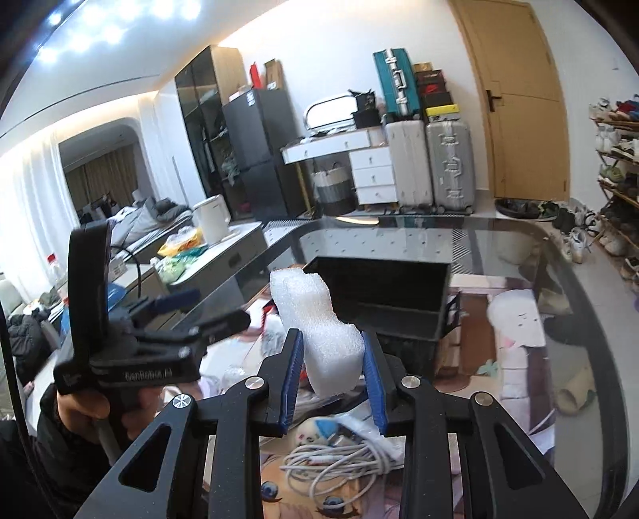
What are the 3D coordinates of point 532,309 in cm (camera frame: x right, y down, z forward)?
(26.3, 4.3, 24.0)

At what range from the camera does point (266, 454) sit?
17.2cm

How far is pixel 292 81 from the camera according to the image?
1963 mm

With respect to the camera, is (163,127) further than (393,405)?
Yes

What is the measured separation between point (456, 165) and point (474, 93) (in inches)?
34.18

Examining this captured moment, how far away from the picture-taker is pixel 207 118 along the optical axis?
2.166 m

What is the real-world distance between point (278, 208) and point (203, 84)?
1.905 meters

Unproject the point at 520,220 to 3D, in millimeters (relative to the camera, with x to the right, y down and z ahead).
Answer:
(475, -142, 471)

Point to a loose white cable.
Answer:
(336, 463)

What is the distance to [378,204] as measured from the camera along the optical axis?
81.25 inches

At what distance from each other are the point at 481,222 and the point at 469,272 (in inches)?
9.98

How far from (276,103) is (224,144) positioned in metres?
0.805

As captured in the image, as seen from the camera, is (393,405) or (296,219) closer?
(393,405)

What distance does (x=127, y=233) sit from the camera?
4.836ft

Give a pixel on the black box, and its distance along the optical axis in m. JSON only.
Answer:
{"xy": [383, 280], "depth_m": 0.297}

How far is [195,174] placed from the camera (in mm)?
2658

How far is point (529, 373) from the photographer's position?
0.173 meters

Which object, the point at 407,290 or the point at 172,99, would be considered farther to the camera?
the point at 172,99

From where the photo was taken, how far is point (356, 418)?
0.167 meters
